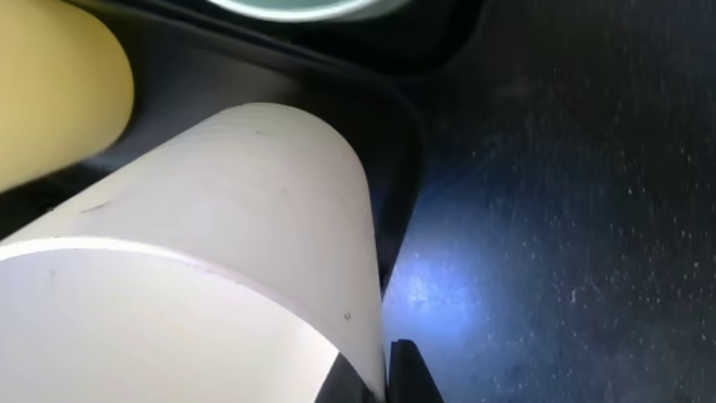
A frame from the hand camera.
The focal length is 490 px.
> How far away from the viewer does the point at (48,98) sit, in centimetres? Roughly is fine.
around 14 centimetres
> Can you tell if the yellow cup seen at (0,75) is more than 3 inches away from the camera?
yes
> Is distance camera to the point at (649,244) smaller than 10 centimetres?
no
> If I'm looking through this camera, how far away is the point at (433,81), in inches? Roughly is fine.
around 6 inches
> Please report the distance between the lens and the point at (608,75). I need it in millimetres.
around 154 millimetres
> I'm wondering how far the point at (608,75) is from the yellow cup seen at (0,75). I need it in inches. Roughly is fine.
around 7 inches
